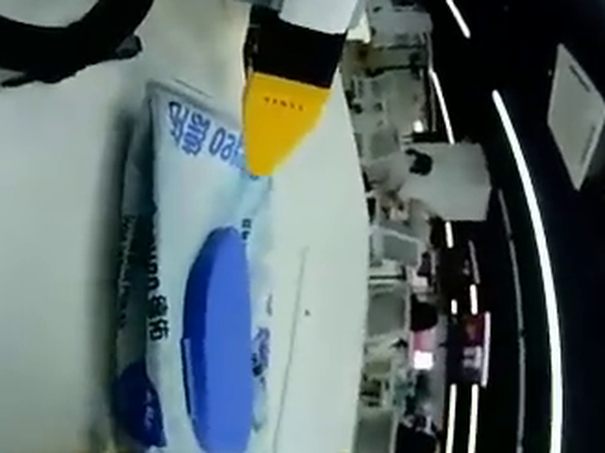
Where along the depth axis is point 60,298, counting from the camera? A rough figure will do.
10 centimetres.
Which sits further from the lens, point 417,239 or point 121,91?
Point 417,239.
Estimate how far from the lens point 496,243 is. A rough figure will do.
458 centimetres.
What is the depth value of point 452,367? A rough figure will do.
284 centimetres.
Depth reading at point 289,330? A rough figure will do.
31 centimetres.
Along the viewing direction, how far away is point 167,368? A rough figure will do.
11 centimetres.
